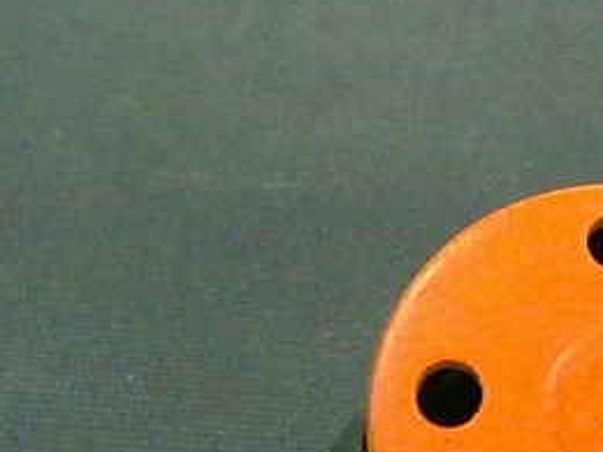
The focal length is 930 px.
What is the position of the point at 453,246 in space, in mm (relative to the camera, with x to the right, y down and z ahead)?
(13, 2, 78)

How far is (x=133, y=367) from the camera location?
306 millimetres

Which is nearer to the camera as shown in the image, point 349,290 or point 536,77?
point 349,290

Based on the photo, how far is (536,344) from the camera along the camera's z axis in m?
0.072

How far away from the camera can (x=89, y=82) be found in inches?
15.60

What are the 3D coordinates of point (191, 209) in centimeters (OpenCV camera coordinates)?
(-3.8, -0.6, 34.9)

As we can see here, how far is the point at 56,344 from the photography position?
312 mm

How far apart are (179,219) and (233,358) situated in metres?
0.063

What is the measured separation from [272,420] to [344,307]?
4.8 centimetres

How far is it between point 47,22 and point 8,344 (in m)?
0.168

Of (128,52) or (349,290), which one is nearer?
(349,290)

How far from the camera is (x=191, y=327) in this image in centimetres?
31.6

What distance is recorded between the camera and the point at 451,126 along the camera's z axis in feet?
1.256

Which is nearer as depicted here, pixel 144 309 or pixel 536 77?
pixel 144 309

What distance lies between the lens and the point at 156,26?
0.424 metres

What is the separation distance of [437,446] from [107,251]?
0.904 ft

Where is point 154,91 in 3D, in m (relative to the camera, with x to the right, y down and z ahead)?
(-0.058, -0.055, 0.394)

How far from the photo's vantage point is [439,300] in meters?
0.076

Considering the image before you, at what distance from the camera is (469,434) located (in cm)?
7.1
